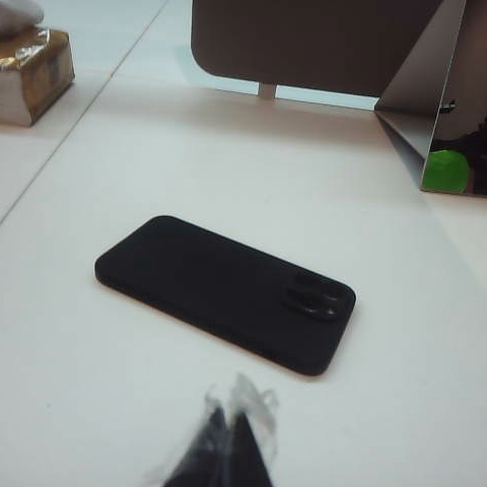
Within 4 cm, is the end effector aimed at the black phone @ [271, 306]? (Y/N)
N
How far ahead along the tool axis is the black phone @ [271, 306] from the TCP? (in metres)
0.168
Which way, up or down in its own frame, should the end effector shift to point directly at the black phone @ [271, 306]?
down
